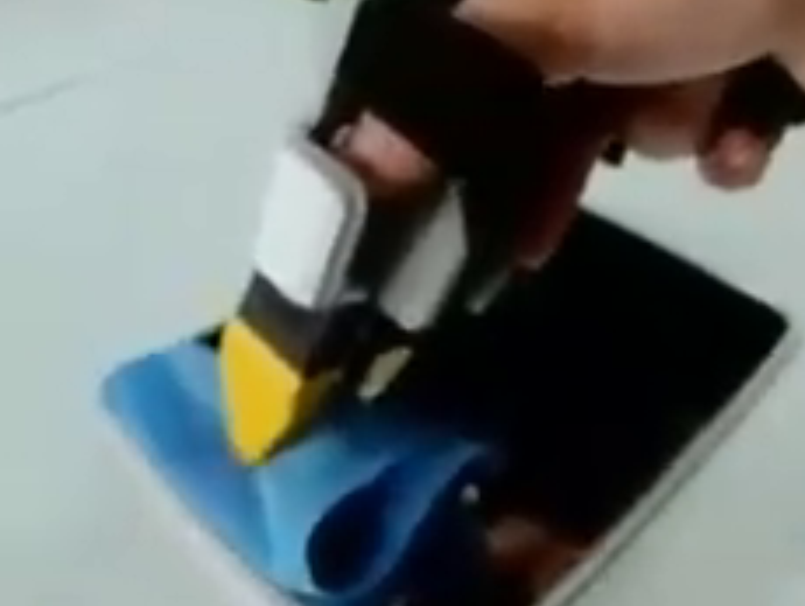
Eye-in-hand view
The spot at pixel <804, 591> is 0.0 cm above the table.
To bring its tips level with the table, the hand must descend 7.5 cm.
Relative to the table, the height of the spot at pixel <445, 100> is 14.2 cm.
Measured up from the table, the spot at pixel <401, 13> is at 15.4 cm.
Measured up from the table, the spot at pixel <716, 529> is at 0.0 cm.
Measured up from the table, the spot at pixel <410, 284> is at 9.4 cm.
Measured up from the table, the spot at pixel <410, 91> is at 14.2 cm.
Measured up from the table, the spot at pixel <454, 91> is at 14.3 cm.
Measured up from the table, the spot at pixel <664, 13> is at 16.1 cm.
